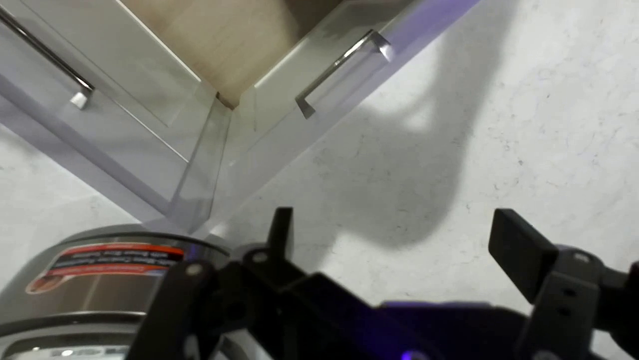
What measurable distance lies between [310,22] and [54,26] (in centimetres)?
76.5

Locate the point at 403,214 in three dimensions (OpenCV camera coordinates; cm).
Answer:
(9.2, 3.8, 41.8)

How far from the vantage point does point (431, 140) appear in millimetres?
384

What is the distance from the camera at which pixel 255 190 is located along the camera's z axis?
0.378m

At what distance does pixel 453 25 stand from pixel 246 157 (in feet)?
1.149

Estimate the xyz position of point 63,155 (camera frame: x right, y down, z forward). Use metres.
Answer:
(-0.242, -0.025, 0.343)

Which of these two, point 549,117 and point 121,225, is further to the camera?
point 549,117

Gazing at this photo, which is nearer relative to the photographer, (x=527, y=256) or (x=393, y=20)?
(x=527, y=256)

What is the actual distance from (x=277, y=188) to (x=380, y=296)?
203mm

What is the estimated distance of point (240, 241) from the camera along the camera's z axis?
0.395 meters

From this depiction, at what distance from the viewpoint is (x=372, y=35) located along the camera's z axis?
478 millimetres

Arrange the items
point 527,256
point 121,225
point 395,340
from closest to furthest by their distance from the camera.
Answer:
point 395,340, point 527,256, point 121,225

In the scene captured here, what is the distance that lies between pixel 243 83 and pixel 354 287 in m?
0.950

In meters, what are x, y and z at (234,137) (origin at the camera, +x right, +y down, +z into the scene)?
(-0.185, -0.093, 0.775)

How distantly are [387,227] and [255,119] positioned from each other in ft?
1.434

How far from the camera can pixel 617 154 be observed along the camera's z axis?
0.434 meters

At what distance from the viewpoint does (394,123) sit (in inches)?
14.55

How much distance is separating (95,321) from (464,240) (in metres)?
0.386

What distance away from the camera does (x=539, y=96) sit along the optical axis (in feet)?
1.260

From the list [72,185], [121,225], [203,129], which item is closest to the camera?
[72,185]

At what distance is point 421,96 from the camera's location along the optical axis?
362mm

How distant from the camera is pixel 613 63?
382 millimetres

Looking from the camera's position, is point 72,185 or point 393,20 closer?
point 72,185
